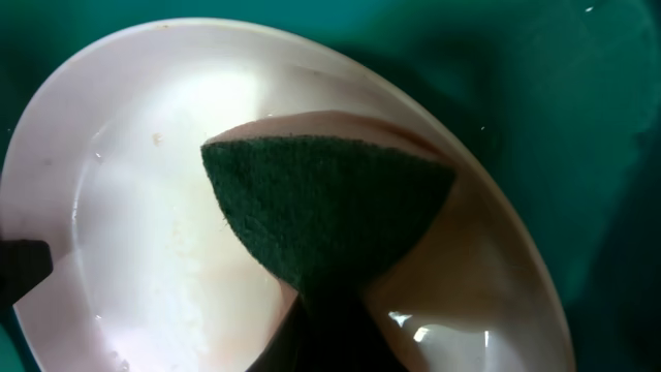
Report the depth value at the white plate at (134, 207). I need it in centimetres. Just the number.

12.4

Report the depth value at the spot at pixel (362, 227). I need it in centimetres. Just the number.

7.6

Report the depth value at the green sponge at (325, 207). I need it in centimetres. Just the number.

7.5

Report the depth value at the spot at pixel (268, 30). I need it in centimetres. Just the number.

8.8

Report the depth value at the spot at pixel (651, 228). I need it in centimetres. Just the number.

7.5

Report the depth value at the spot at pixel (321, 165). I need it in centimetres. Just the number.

7.4

